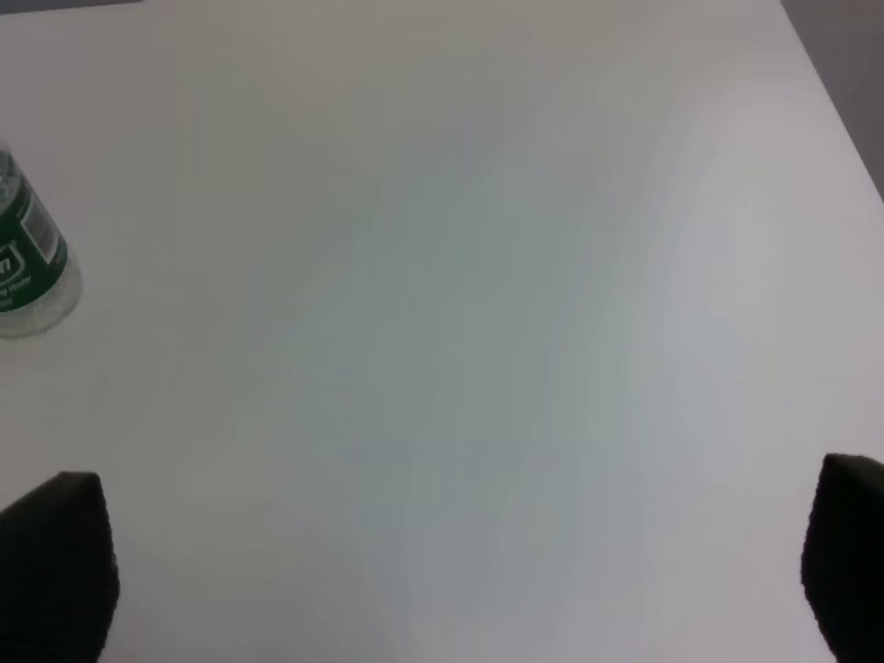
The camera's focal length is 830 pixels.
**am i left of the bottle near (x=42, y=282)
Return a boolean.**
false

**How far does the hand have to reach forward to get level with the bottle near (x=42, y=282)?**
285 mm

